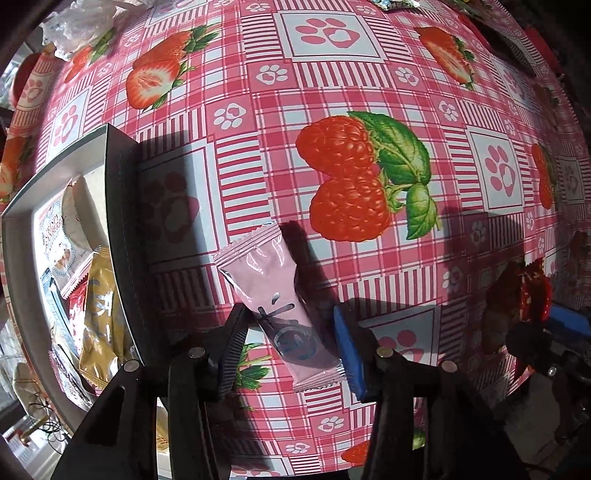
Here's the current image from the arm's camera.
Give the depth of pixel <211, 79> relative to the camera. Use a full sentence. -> From the viewpoint of this photo, pixel <211, 79> is 0.109 m away.
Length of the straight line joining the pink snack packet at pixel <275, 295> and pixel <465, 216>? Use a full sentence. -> The vector from the pink snack packet at pixel <275, 295> to pixel <465, 216> has a length of 0.135 m.
